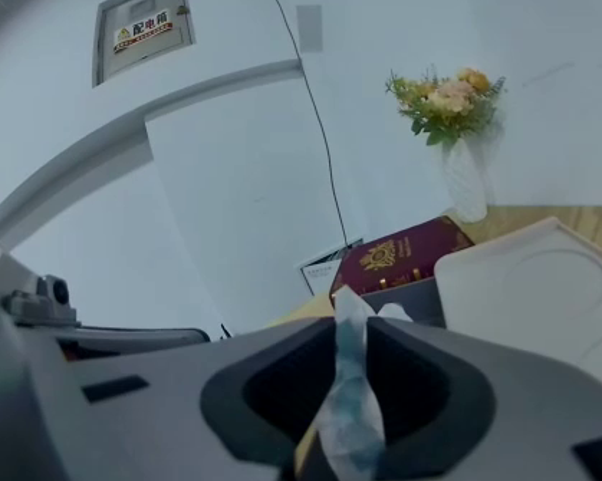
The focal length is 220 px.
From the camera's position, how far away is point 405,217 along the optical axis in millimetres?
674

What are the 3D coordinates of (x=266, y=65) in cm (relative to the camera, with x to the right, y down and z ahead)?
(-16.0, -65.9, 68.1)

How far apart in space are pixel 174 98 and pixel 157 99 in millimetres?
64

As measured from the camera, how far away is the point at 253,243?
2.674 ft

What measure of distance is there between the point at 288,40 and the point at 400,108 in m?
0.695

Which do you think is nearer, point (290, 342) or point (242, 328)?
point (290, 342)

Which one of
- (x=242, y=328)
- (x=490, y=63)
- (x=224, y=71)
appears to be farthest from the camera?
(x=242, y=328)

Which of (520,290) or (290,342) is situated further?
(520,290)

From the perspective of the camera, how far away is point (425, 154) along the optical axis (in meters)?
0.469

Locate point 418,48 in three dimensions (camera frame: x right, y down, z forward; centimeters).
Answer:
(24.5, -42.3, 31.9)

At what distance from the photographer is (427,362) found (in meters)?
0.061

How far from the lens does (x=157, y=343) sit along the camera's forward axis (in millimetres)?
115

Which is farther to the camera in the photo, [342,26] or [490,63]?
[342,26]

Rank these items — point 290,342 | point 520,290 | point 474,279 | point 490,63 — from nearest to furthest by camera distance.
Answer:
1. point 290,342
2. point 520,290
3. point 474,279
4. point 490,63

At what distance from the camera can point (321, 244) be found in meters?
0.861

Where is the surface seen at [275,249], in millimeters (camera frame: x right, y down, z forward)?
(-98, 33, 832)

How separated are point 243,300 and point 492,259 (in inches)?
32.43

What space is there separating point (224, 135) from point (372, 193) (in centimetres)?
60.5

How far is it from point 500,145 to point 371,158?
47.7 centimetres

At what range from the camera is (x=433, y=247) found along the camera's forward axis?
0.902 ft

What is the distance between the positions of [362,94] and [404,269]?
60.7 centimetres

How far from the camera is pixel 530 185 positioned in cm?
24.7

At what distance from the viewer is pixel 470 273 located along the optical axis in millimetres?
154
